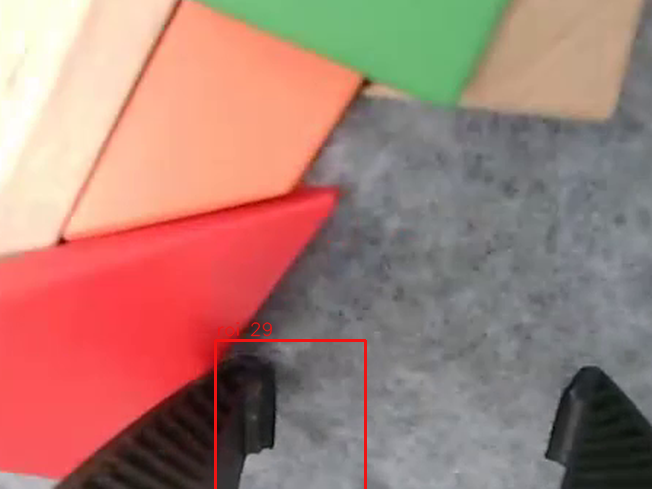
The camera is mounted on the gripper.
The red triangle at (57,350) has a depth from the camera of 0.100 m.
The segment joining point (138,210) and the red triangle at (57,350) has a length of 0.025 m.
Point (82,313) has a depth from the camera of 0.098 m.
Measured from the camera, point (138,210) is 0.100 m away.
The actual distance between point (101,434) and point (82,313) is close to 0.030 m.
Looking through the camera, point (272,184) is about 0.099 m away.
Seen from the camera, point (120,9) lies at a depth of 0.088 m.
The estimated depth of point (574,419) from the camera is 0.107 m.
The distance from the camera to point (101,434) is 0.116 m.
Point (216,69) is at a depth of 0.092 m.
